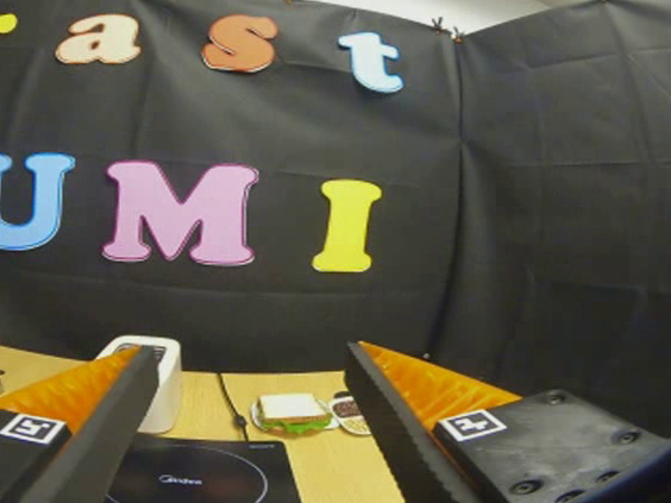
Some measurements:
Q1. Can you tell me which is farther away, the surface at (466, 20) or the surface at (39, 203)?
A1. surface at (466, 20)

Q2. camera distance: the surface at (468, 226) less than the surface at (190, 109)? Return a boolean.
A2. false

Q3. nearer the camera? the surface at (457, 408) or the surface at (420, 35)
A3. surface at (457, 408)

